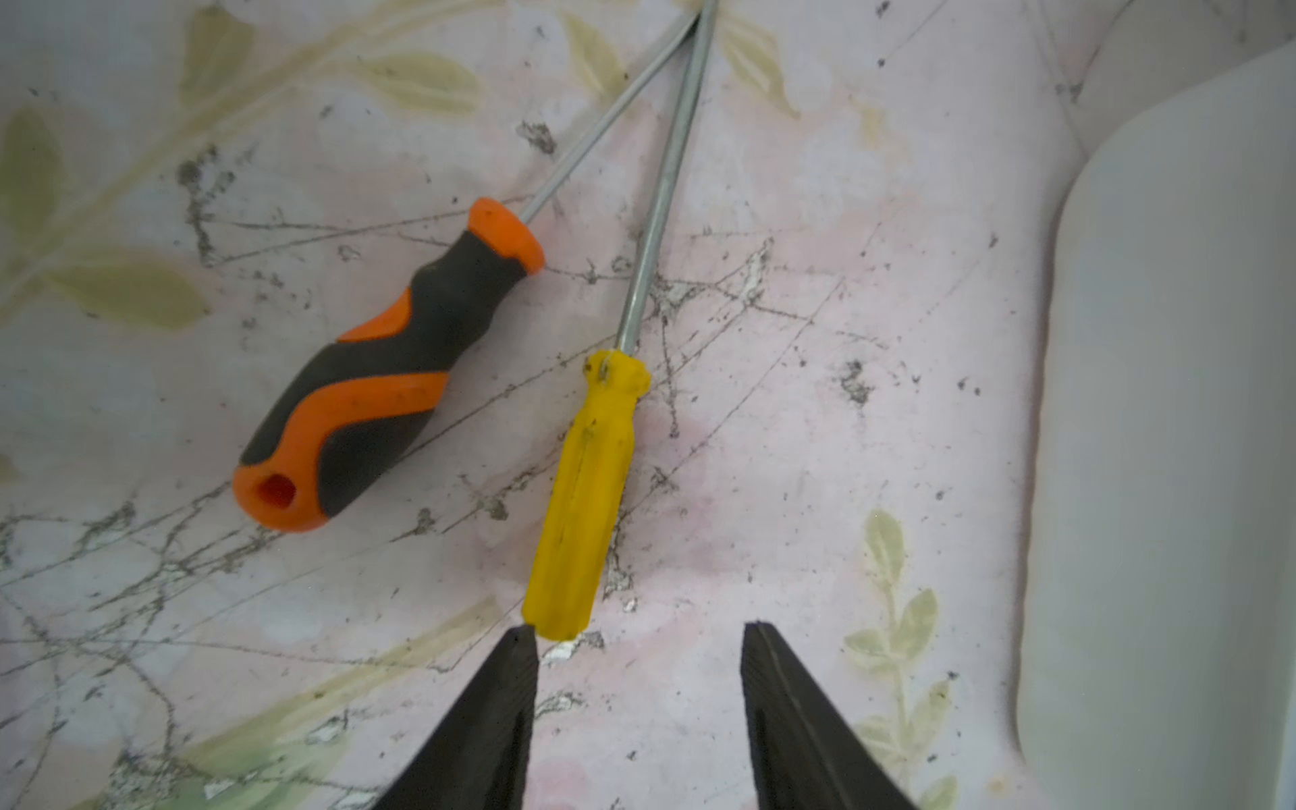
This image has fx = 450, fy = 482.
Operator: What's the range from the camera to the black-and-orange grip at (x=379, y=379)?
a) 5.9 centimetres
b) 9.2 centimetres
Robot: b
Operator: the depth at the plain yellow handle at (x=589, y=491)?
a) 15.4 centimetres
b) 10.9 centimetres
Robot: b
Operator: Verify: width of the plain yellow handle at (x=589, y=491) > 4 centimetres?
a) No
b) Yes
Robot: a
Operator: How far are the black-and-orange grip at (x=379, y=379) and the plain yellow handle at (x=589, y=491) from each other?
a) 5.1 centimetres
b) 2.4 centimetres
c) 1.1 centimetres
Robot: a
